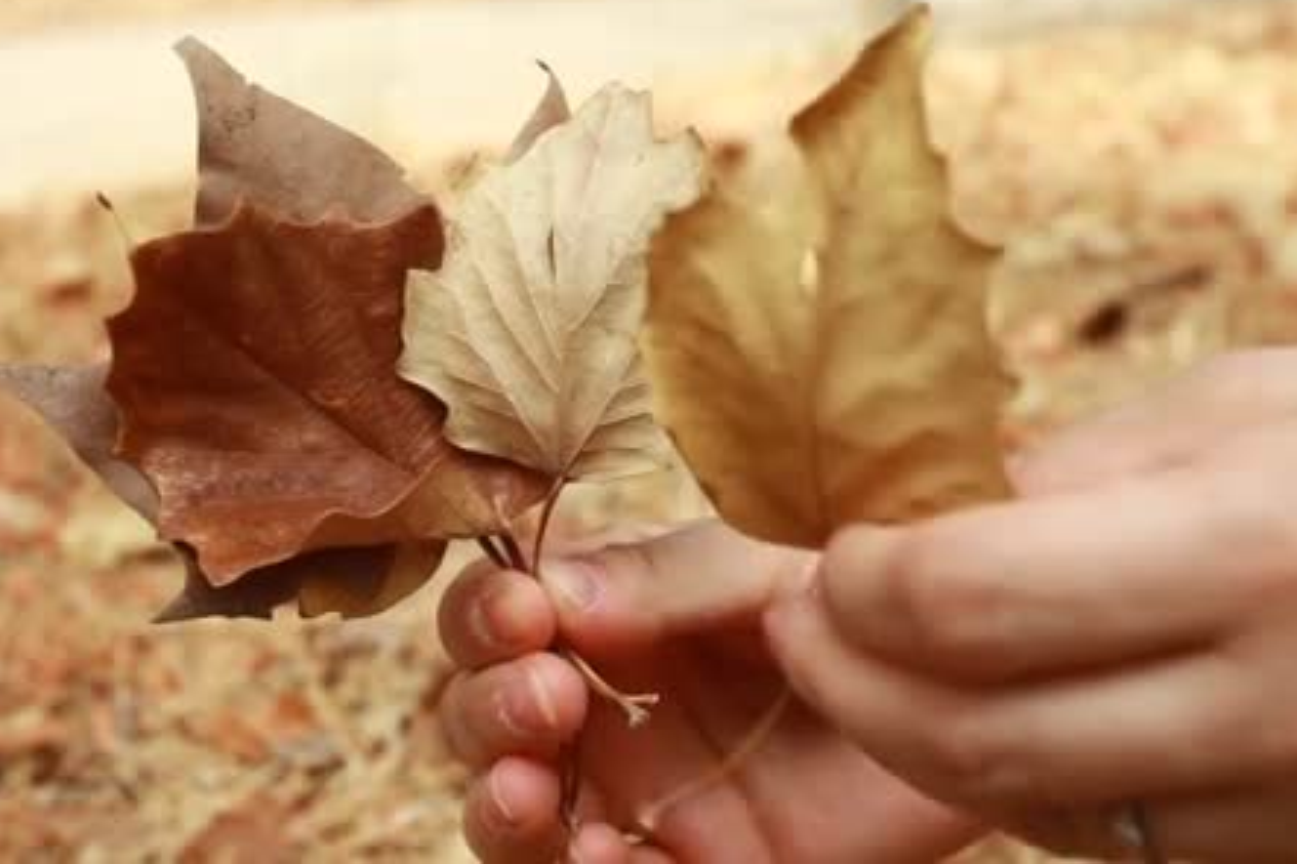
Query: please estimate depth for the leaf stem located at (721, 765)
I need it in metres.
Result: 0.801 m.
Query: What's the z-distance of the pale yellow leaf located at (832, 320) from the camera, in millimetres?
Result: 597 mm.
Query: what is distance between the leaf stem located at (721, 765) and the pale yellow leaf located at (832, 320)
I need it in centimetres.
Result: 23.4 cm.
